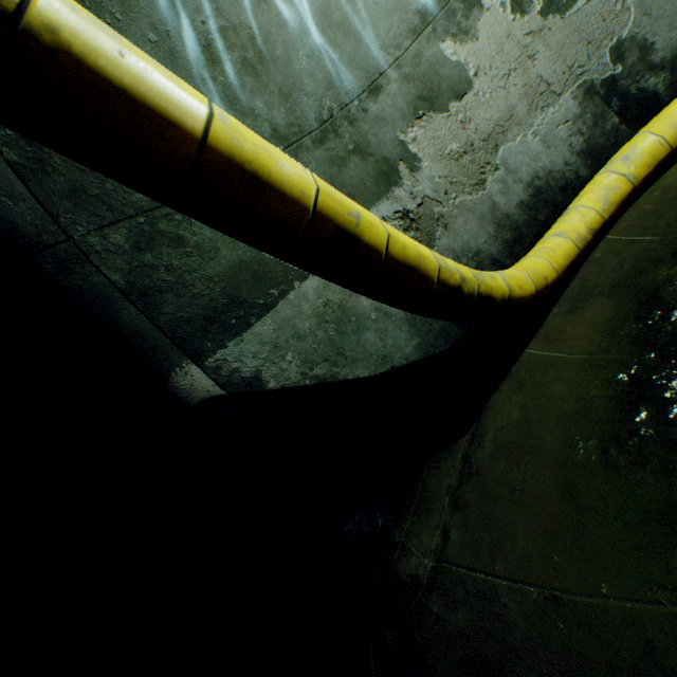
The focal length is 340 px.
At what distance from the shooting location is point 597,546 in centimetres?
168

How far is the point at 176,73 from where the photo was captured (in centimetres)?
242

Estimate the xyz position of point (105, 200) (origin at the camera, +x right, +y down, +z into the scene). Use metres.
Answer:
(-1.39, -0.82, 2.01)

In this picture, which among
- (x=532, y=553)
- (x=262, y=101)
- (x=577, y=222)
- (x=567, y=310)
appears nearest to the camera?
(x=532, y=553)

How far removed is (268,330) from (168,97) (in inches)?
56.8

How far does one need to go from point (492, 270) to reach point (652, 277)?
4.21ft

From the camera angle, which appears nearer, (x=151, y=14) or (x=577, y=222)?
(x=151, y=14)

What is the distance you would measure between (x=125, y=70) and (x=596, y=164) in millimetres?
4613

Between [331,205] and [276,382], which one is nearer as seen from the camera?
[331,205]

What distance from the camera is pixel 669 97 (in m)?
3.53

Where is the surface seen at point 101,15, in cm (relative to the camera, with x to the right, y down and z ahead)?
(-143, -195, 204)

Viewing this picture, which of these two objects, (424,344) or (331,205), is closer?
(331,205)

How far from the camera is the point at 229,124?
4.06 feet

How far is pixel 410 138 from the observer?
3619mm

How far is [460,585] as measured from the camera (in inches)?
72.1

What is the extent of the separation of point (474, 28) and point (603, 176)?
207cm

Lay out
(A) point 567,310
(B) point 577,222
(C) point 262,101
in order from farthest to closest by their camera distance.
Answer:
(B) point 577,222 → (A) point 567,310 → (C) point 262,101

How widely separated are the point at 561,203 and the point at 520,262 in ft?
3.95

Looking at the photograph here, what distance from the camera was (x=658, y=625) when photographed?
1333 millimetres

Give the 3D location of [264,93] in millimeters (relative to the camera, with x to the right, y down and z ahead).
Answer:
(-638, -2124, 2936)

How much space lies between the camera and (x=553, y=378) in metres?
2.71

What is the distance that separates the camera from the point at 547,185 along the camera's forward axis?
12.5 feet

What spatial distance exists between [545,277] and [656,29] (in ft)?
9.32
